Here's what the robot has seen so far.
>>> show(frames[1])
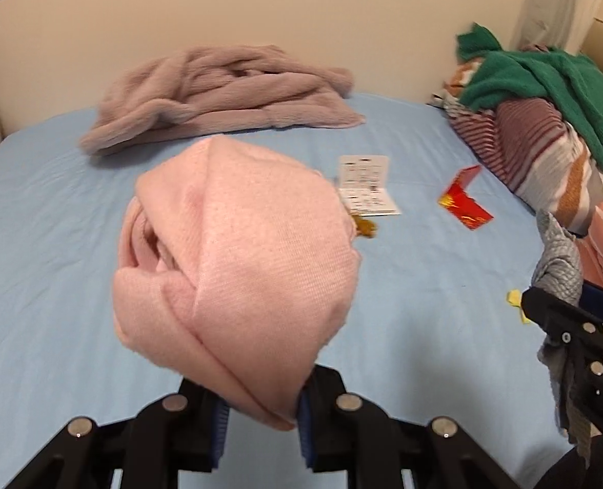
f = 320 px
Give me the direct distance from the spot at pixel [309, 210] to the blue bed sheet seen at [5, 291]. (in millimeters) 493
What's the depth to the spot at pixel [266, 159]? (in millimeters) 99
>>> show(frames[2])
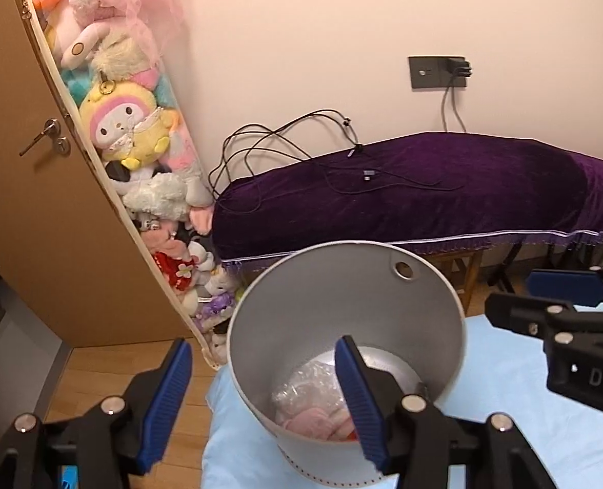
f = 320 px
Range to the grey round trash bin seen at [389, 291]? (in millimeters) 377
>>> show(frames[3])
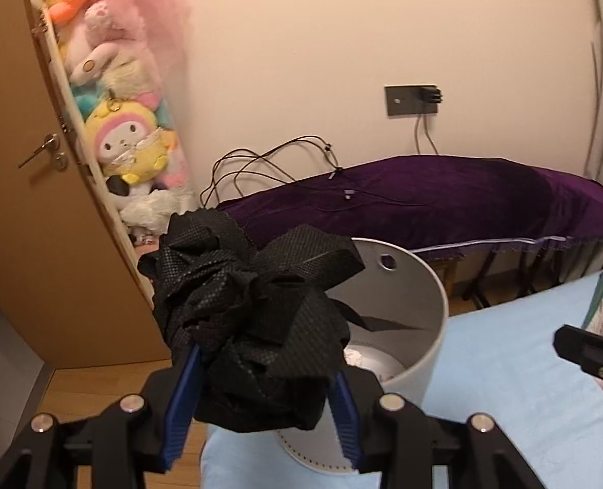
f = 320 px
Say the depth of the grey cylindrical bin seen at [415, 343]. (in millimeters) 424
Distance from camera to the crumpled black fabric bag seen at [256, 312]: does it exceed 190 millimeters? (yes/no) no
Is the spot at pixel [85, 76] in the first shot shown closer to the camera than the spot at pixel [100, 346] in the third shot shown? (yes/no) yes
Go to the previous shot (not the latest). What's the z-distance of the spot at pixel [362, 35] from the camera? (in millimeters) 649
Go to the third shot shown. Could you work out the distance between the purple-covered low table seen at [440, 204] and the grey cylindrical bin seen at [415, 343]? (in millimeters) 427
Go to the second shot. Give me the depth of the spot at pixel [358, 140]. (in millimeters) 829
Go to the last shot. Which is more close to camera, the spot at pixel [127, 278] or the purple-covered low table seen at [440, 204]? purple-covered low table seen at [440, 204]
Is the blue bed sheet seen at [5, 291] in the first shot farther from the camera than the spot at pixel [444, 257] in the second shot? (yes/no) no
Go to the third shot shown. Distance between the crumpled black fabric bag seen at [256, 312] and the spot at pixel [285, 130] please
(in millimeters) 823
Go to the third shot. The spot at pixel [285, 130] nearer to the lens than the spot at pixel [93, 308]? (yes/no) yes
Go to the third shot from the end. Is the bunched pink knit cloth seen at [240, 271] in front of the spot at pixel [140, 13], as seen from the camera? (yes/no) yes
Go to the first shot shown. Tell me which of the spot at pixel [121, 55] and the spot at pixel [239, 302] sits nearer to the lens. spot at pixel [239, 302]
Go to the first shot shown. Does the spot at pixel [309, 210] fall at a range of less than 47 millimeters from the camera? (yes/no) no
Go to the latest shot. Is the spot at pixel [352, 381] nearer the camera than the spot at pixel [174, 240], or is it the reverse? spot at pixel [352, 381]
